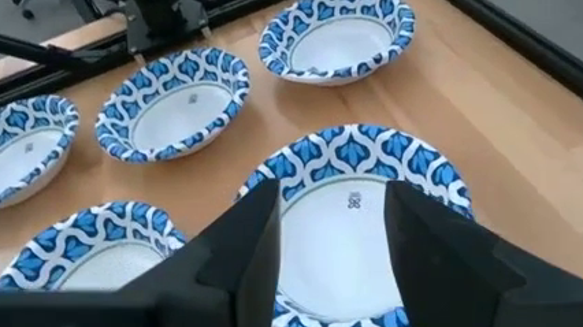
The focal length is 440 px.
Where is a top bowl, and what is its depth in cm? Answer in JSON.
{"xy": [341, 33], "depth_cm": 58.7}
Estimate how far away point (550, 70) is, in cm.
44.0
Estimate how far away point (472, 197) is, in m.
0.368
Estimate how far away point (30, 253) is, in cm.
38.9
